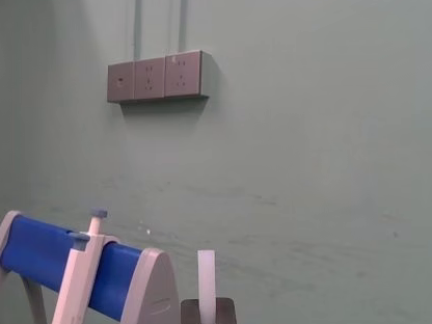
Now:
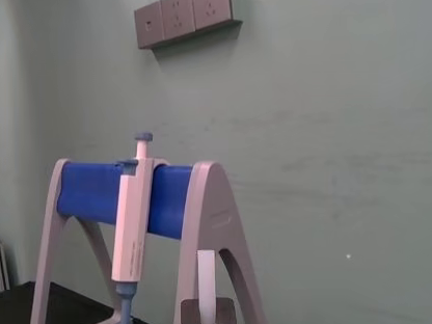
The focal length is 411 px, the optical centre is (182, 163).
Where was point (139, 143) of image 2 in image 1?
[93, 219]
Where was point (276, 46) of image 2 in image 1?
[237, 126]
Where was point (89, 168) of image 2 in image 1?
[40, 228]
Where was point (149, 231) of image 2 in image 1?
[90, 306]
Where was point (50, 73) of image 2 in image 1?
[14, 104]
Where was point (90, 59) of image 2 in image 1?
[58, 100]
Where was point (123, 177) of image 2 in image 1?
[72, 251]
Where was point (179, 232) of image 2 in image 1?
[119, 313]
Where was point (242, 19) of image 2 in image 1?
[209, 95]
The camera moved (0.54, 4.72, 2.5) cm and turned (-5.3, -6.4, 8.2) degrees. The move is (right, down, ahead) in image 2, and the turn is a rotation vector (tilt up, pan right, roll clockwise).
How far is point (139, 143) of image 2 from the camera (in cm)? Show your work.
In image 1: (93, 219)
Lens distortion: small
Corrected for the turn = (93, 219) rotated by (5.3, 6.4, -8.2) degrees = (147, 189)
Parallax in y = 189 - 143 = 46 px
Pixels from centre = 189 - 163 = 26 px
Depth = (focal length * move down - pixels from centre * move ahead) / parallax = (411 * 4.72 - 26 * 2.5) / 46 = (1939.92 - 65) / 46 = 1874.92 / 46 = 40.8 cm
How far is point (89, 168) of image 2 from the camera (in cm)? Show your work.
In image 1: (40, 228)
Lens distortion: small
Corrected for the turn = (40, 228) rotated by (5.3, 6.4, -8.2) degrees = (98, 204)
Parallax in y = 204 - 168 = 36 px
Pixels from centre = 204 - 163 = 41 px
Depth = (focal length * move down - pixels from centre * move ahead) / parallax = (411 * 4.72 - 41 * 2.5) / 36 = (1939.92 - 102.5) / 36 = 1837.42 / 36 = 51.0 cm
